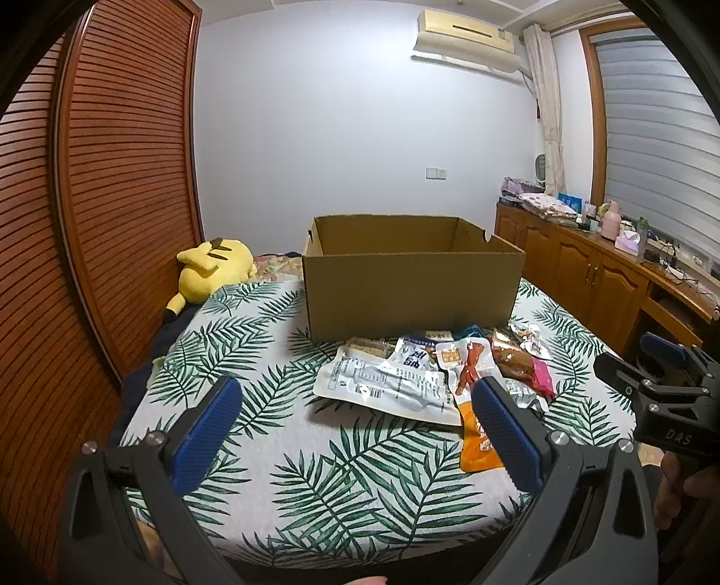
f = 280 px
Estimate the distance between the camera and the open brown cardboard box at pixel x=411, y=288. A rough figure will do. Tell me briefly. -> Somewhere near 34cm.
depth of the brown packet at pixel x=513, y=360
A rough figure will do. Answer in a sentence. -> I'd estimate 28cm.
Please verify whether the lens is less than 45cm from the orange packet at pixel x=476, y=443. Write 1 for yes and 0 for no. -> 1
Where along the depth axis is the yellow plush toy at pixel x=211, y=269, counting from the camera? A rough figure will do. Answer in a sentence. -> I'd estimate 89cm.
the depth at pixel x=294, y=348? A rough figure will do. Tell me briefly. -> About 35cm.
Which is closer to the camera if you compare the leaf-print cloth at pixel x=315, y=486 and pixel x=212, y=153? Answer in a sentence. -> The leaf-print cloth at pixel x=315, y=486 is in front.
